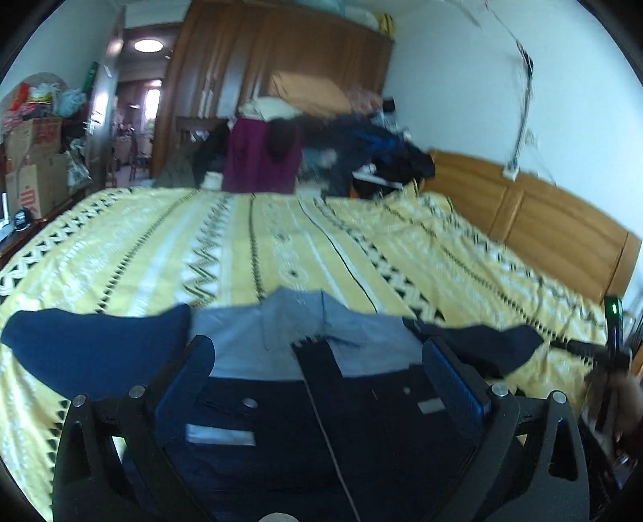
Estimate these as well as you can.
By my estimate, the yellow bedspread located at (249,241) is 83.3 cm from the camera.
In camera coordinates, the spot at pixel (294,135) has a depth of 139.1 cm.
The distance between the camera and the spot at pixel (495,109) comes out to 93.5 cm.
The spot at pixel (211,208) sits 102.3 cm from the camera.
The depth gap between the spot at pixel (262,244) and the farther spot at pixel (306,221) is 31.4 cm.
